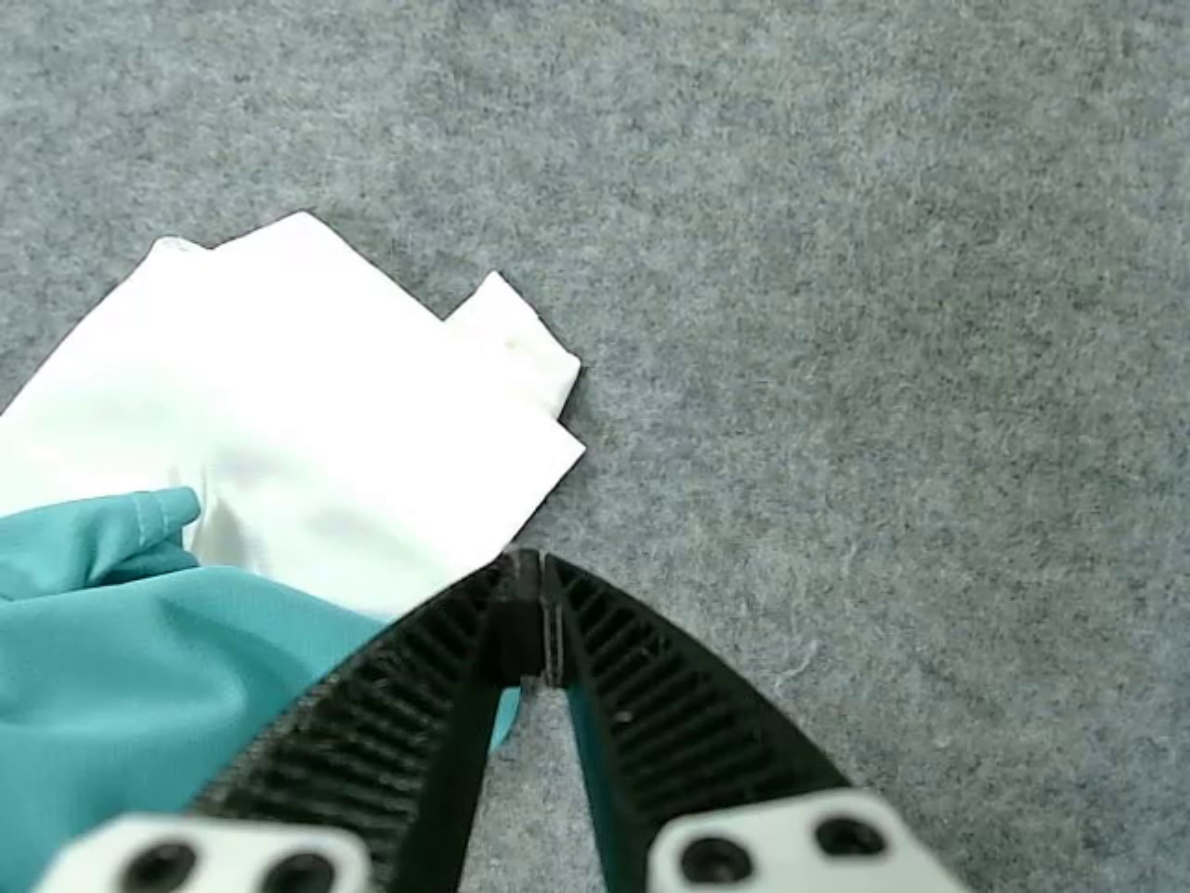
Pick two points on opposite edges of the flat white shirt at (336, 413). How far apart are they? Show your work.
True size ≈ 14.2 cm
Edge pixels: (64, 339), (564, 475)
Size in the image = √((564 − 64)² + (475 − 339)²) = 518 px
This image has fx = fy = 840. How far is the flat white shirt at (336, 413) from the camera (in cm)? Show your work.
Depth = focal length × true size ÷ size in the image = 840 × 14.2 ÷ 518 = 23.0 cm
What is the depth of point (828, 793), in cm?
8.0
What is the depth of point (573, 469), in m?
0.25
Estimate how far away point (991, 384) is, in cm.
24.5
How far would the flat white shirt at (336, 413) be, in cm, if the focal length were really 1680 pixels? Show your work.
Depth = focal length × true size ÷ size in the image = 1680 × 14.2 ÷ 518 = 46.1 cm
